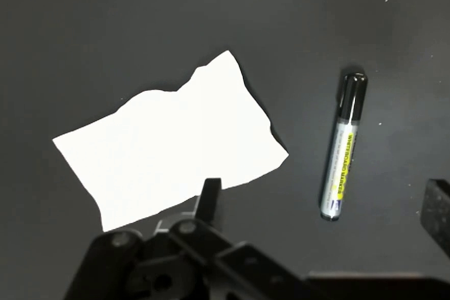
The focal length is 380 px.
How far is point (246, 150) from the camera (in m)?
0.334
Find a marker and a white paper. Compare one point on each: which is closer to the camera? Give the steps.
Marker: at (349, 111), depth ≈ 30.1 cm
White paper: at (188, 135), depth ≈ 33.7 cm
Depths: 30.1 < 33.7
Closer to the camera: marker
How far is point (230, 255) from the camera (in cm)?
9.4
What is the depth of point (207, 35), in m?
0.306
